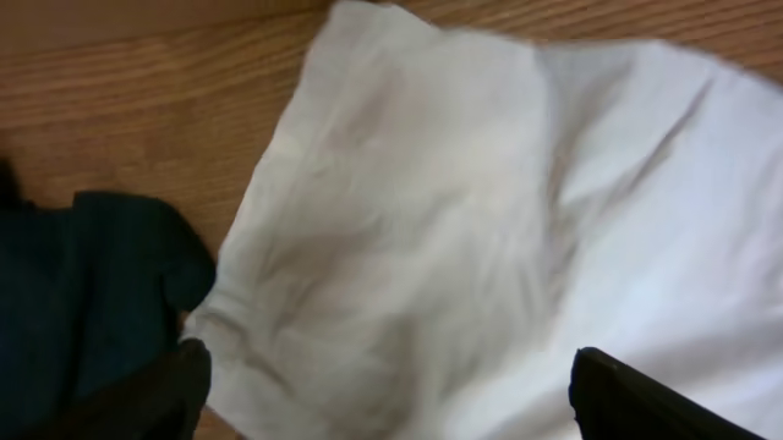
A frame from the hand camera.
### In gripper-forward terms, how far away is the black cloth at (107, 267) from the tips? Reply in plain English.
To be level with the black cloth at (107, 267), the gripper must still advance 12.6 cm.

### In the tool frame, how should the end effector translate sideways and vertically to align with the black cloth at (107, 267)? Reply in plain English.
The sideways and vertical offset from the gripper's axis to the black cloth at (107, 267) is 16.9 cm to the left and 5.5 cm down.

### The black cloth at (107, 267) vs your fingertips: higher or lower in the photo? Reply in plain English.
The black cloth at (107, 267) is higher in the photo.

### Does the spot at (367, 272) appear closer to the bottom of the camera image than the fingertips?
No.

